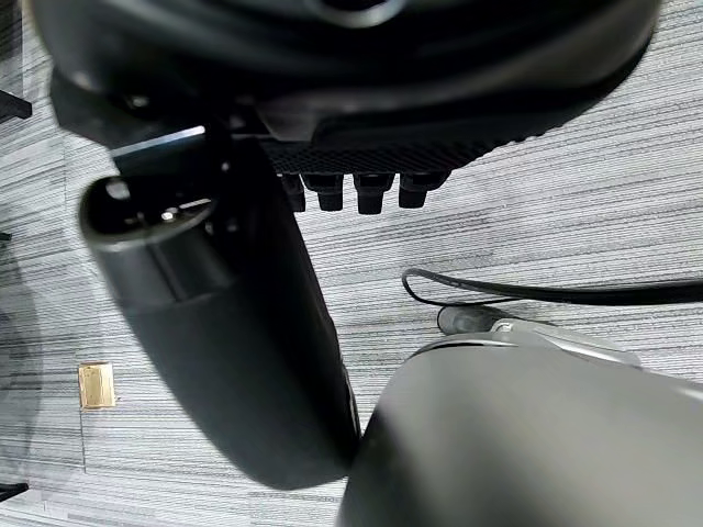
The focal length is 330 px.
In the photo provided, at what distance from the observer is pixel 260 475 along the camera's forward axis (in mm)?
77

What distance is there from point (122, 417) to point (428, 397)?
989mm

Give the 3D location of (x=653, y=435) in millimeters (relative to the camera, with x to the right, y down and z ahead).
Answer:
(76, 41, 83)

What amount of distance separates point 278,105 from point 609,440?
10.4cm

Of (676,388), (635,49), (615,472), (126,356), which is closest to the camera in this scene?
(635,49)

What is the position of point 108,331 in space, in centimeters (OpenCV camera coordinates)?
(-61.8, 14.5, 84.9)

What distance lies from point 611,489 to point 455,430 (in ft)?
0.10

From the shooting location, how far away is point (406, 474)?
0.07 metres

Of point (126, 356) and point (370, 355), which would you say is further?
point (126, 356)

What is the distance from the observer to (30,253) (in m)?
0.96

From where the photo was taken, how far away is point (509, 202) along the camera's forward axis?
58.0 cm

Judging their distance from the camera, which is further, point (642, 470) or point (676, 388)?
point (676, 388)

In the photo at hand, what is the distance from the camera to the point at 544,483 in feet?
0.23

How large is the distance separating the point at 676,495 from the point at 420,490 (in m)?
0.05

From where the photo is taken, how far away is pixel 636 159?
0.53m

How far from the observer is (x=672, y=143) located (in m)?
0.51

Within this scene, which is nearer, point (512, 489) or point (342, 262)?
point (512, 489)

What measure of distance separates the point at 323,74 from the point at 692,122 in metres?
0.73

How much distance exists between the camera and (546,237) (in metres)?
0.56

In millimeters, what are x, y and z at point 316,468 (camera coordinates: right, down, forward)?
(-8, 46, 80)

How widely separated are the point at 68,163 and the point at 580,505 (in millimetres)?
1246

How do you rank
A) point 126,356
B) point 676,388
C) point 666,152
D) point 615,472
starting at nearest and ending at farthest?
point 615,472
point 676,388
point 666,152
point 126,356

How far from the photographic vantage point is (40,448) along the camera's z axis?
0.91 metres
